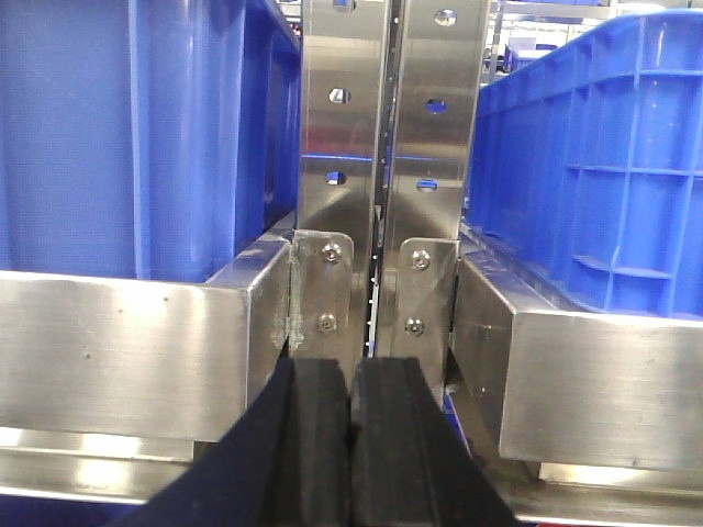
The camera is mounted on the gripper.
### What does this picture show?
A dark two-fingered gripper points toward a shiny metal rack with blue plastic containers on both sides.

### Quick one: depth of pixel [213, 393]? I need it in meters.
0.233

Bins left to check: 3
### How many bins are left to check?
There are 3 bins left to check.

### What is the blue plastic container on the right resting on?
A metal ledge

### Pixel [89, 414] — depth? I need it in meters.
0.235

